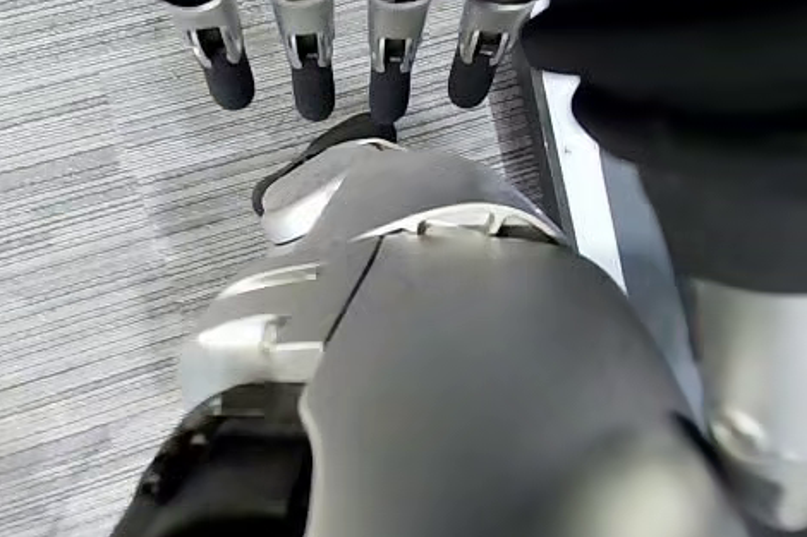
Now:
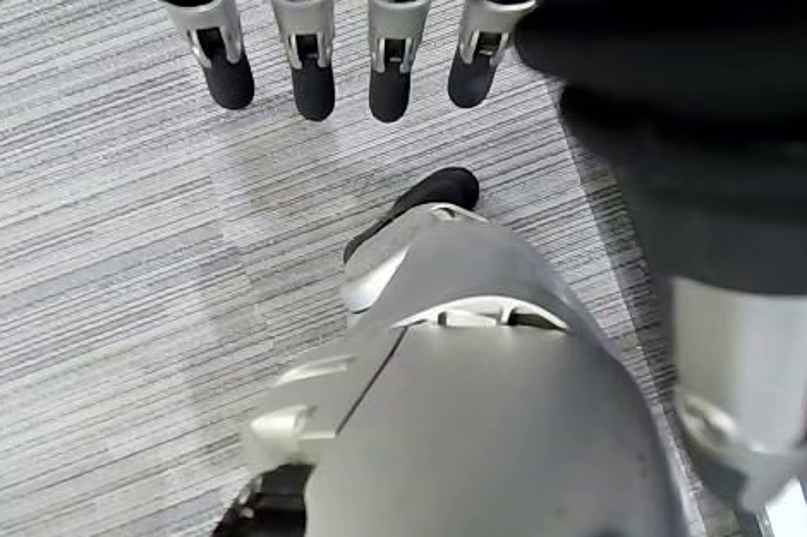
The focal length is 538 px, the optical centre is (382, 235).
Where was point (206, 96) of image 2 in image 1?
[106, 4]
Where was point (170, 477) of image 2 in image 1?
[54, 412]
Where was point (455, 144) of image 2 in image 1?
hidden
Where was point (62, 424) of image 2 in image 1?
out of view
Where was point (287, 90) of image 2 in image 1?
hidden
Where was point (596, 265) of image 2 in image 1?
hidden
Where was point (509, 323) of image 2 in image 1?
moved
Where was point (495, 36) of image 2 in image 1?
on the gripper
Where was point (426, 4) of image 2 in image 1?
on the gripper
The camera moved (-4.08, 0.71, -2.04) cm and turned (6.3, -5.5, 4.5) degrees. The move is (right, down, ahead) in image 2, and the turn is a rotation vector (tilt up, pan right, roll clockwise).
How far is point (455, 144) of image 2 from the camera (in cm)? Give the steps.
Match in image 1: hidden, so can't triangulate
Depth by eye: about 66.0 cm
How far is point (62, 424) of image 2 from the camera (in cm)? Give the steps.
Match in image 1: out of view, so can't triangulate
Depth by eye: about 62.6 cm
